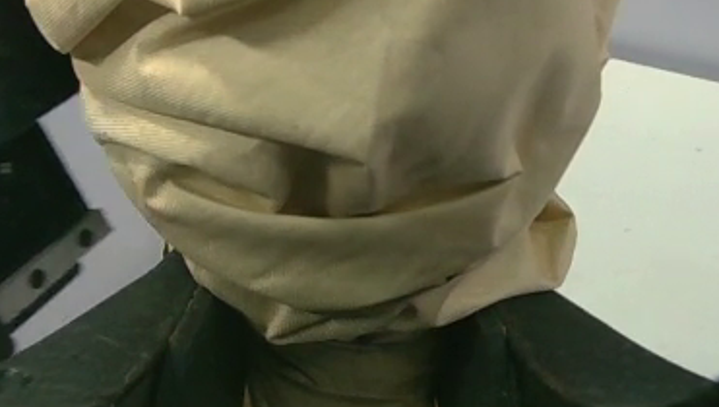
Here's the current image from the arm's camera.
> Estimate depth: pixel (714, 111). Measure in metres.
0.691
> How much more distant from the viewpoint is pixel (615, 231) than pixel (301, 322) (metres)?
0.561
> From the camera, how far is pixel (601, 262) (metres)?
0.647
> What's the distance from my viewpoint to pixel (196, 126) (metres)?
0.087
